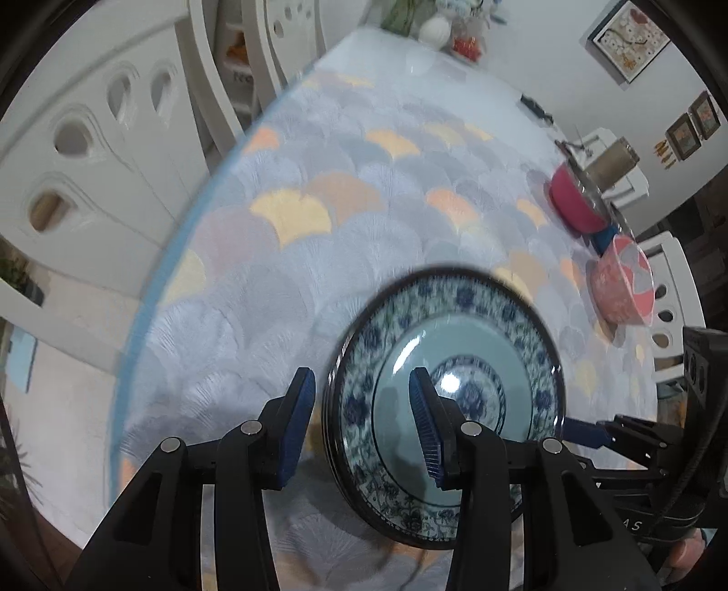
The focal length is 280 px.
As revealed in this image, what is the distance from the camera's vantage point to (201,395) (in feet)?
0.405

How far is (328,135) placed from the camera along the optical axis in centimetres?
22.1

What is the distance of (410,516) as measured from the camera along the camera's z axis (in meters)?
0.113

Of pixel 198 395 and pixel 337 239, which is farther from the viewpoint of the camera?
pixel 337 239

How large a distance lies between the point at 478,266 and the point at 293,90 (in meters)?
0.269

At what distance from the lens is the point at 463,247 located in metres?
0.218

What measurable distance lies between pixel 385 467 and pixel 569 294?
28.0 cm

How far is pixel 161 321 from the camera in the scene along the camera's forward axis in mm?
128

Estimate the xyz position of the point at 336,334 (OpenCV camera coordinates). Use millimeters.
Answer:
(-14, 18, 160)

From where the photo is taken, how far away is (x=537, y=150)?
0.432 m

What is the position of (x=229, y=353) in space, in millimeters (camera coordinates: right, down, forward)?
(-70, 27, 137)

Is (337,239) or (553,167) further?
(553,167)

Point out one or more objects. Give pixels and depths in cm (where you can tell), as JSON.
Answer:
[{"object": "pink bowl", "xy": [623, 284]}, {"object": "crimson pan", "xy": [576, 200], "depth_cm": 27.3}]

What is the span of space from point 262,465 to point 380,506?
8.2 cm

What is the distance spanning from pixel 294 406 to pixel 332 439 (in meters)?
0.041

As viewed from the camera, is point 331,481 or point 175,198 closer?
point 331,481

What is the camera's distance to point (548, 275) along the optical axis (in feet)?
0.823

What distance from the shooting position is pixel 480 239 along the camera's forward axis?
22.9 cm
